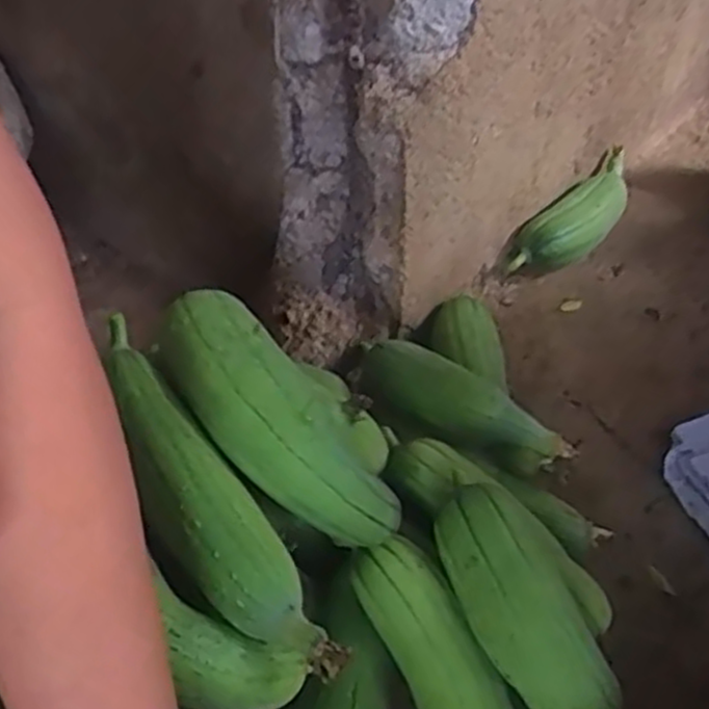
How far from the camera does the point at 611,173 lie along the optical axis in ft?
2.811

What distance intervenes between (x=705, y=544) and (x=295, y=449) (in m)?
0.329

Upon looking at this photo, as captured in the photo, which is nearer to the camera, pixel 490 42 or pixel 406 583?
pixel 406 583

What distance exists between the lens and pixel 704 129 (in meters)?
1.050

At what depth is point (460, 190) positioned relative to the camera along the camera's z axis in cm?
64.8

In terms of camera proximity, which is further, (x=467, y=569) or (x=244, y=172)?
(x=244, y=172)

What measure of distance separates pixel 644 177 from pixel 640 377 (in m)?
0.360

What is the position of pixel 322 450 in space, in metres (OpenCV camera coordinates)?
(-0.016, 0.050, 0.412)

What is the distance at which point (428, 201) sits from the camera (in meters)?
0.611

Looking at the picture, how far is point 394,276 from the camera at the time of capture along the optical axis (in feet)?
2.066

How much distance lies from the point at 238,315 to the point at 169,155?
308 millimetres

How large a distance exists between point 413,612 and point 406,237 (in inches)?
11.23

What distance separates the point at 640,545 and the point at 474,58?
0.381 meters

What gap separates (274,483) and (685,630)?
294 mm

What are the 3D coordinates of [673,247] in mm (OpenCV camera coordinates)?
(338, -113, 839)

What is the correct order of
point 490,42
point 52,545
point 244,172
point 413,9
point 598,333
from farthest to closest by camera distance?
1. point 598,333
2. point 244,172
3. point 490,42
4. point 413,9
5. point 52,545

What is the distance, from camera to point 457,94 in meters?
0.583

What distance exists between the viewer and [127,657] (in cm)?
30.3

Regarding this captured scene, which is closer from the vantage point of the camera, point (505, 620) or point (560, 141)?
point (505, 620)

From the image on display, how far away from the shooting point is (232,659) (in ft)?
1.243

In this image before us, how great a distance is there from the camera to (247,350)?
17.03 inches

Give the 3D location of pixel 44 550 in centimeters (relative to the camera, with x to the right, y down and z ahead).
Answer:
(-11.1, 7.0, 29.2)

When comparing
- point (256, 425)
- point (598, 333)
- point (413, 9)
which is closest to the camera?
point (256, 425)
